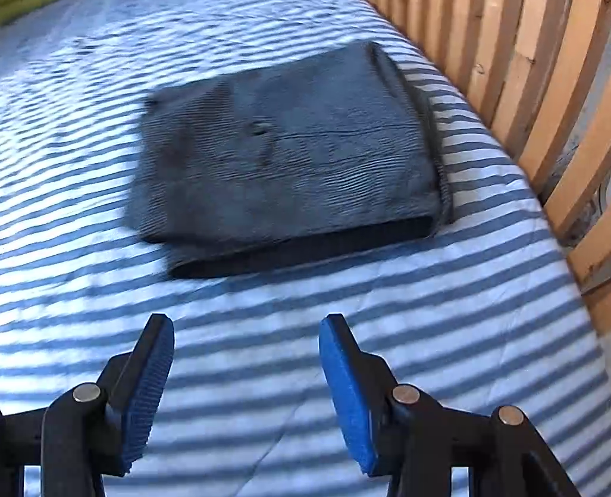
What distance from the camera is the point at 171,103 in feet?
0.87

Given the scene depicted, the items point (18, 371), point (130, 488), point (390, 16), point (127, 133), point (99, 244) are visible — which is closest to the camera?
point (130, 488)

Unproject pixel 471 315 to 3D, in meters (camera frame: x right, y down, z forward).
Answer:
(0.107, 0.043, 0.216)

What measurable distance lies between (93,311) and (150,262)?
2.16 inches

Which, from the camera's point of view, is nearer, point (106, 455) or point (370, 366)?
point (106, 455)

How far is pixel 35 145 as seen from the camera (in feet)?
1.09

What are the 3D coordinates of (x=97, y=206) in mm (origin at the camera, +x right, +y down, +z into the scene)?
(-175, -34, 276)

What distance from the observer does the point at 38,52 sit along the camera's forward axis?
528 millimetres

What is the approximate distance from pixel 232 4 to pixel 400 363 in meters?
0.58

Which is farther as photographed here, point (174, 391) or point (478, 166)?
point (478, 166)

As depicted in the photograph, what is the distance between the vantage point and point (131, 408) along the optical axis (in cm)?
6.6

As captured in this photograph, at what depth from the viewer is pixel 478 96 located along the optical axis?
1.129 feet

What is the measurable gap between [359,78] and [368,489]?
27.8cm

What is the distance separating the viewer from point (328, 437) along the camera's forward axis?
183 millimetres

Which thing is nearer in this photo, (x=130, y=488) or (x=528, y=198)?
(x=130, y=488)

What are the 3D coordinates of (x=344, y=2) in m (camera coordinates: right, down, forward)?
(0.075, -0.372, 0.475)

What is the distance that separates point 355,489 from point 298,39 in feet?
1.50

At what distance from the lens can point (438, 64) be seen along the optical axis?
40.1 centimetres

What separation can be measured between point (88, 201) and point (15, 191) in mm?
113

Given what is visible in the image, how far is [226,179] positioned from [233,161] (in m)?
0.02

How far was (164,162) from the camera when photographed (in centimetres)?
23.0

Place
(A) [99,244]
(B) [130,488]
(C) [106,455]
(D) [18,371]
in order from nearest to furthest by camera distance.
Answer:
(C) [106,455] < (B) [130,488] < (D) [18,371] < (A) [99,244]

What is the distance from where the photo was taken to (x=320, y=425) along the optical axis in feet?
0.61
